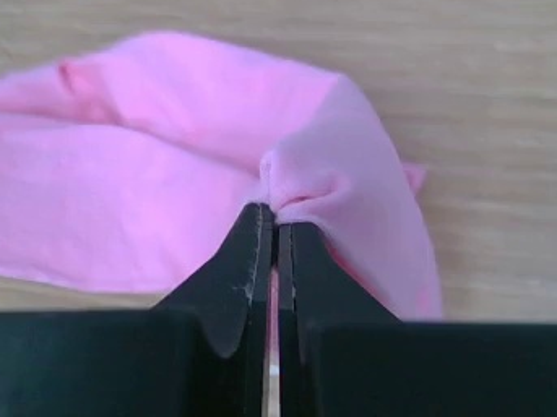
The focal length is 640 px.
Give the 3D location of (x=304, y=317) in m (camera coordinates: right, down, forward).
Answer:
(0.003, 0.014, 0.082)

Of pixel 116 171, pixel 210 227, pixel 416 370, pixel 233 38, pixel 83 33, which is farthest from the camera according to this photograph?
pixel 83 33

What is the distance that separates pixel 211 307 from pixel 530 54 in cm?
39.7

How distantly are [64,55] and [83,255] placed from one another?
17.6 cm

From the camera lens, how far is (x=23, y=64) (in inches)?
20.76

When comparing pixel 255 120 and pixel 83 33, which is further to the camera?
pixel 83 33

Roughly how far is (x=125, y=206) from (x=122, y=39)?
0.498 feet

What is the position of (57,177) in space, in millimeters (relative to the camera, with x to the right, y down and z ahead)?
(-159, -23, 459)

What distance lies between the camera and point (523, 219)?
40.4 centimetres

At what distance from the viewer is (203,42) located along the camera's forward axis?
439 millimetres

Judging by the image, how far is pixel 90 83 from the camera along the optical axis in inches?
18.32

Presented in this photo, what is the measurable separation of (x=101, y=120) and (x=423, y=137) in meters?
0.234

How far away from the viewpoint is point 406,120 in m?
0.435

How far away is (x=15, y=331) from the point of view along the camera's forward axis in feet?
0.116

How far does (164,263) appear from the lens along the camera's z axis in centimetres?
42.9

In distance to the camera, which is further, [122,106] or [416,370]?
[122,106]

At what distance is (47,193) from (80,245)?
46 millimetres

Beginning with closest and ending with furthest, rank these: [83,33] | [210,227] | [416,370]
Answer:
[416,370] → [210,227] → [83,33]

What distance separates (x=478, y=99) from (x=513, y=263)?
11.1 centimetres

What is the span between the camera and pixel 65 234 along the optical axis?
45.7 cm

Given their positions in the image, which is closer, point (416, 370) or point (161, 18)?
point (416, 370)

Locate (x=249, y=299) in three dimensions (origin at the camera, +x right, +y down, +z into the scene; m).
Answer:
(-0.004, 0.012, 0.089)

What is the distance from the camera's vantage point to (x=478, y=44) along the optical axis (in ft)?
1.413
